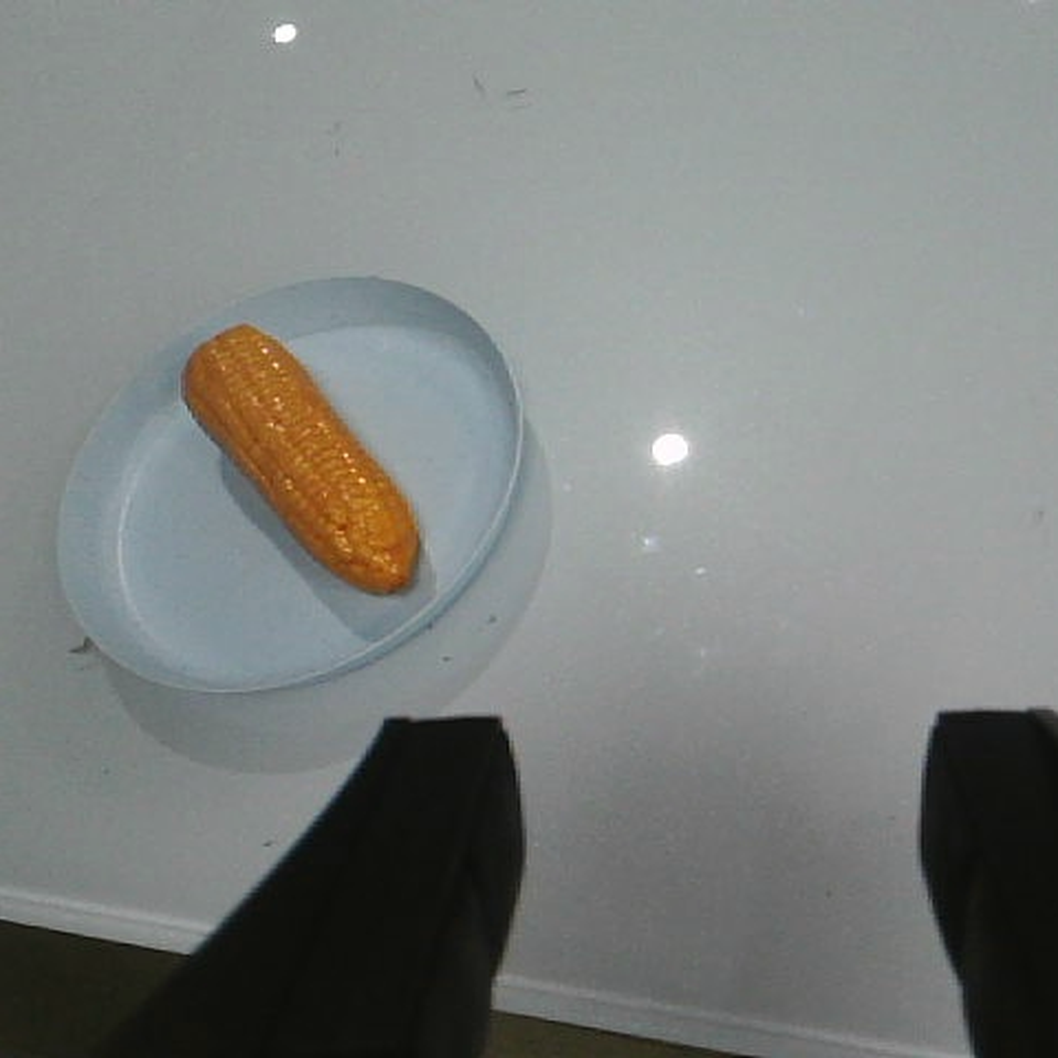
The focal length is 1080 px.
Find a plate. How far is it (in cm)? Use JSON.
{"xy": [184, 574], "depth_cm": 42.3}
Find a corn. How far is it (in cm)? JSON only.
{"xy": [247, 391], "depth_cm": 40.8}
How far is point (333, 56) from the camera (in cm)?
56.6
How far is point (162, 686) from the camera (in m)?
0.403
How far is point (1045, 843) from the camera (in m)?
0.091
